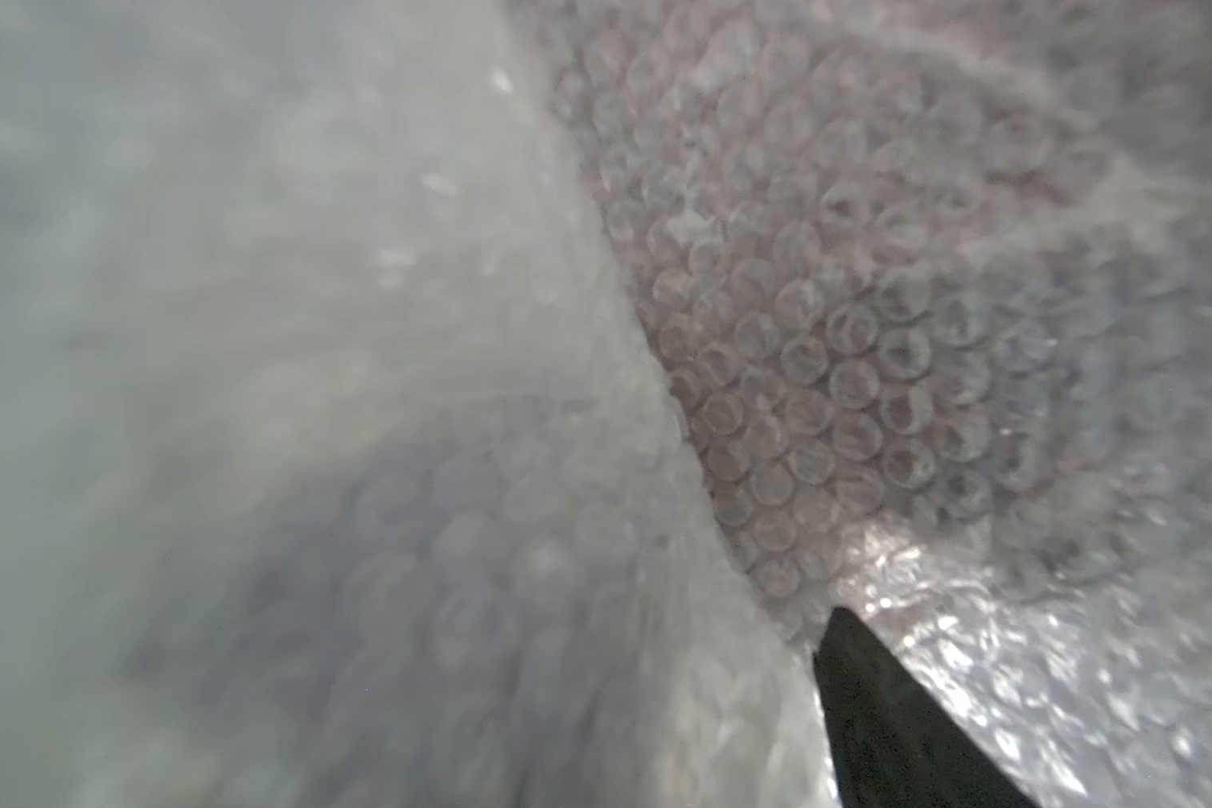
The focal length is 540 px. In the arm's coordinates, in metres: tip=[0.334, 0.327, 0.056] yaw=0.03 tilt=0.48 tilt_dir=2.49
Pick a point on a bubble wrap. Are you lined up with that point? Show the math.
Bubble wrap: at (696, 17)
Where the gripper would land: (687, 523)
Error right in the image ≈ 0.001 m
Error up in the image ≈ 0.104 m
Image right, in the arm's axes = (cos(yaw), sin(yaw)) = (cos(0.03), sin(0.03)) = (1.000, 0.030)
Image up, in the arm's axes = (-sin(yaw), cos(yaw)) = (-0.030, 1.000)
Move = error right * image right + error up * image up = 0.001 * (1.000, 0.030) + 0.104 * (-0.030, 1.000) = (-0.002, 0.104) m
New position = tip + move = (0.334, 0.327) + (-0.002, 0.104) = (0.332, 0.431) m
Distance to move = sqrt((-0.002)^2 + 0.104^2) = 0.104 m
Lined up (within 0.02 m)? 0.104 >= 0.02, so no
